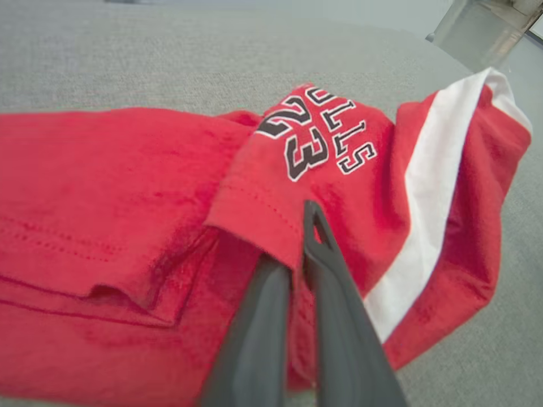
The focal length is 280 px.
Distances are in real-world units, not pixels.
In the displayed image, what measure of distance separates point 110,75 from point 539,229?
1.204 ft

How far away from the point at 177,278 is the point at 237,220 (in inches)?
1.65

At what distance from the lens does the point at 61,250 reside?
0.098 metres

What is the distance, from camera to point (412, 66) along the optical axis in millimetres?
343

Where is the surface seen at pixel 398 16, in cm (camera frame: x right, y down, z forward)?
(39.4, -58.4, 80.3)

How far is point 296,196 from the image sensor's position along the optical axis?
10.2 cm

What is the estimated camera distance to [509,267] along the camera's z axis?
192 millimetres

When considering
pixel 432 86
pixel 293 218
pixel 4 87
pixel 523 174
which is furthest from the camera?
pixel 432 86

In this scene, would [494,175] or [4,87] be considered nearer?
[494,175]

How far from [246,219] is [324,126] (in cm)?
6.6

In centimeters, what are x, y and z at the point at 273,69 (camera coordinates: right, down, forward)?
(0.2, -11.8, 24.0)

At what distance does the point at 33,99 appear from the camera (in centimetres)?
15.8

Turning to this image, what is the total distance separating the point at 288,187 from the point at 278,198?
0.012m

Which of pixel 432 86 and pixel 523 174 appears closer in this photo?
pixel 523 174

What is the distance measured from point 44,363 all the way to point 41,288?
0.076 ft

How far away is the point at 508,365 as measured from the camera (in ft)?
0.507

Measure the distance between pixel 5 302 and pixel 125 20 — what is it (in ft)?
0.789

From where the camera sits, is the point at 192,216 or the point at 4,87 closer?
the point at 192,216

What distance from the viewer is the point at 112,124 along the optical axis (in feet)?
0.395

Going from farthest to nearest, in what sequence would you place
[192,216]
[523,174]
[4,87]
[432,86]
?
1. [432,86]
2. [523,174]
3. [4,87]
4. [192,216]

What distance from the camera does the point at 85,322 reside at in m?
0.100

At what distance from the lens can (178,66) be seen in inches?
8.20

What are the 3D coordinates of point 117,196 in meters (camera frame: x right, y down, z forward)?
(-0.058, -0.003, 0.108)
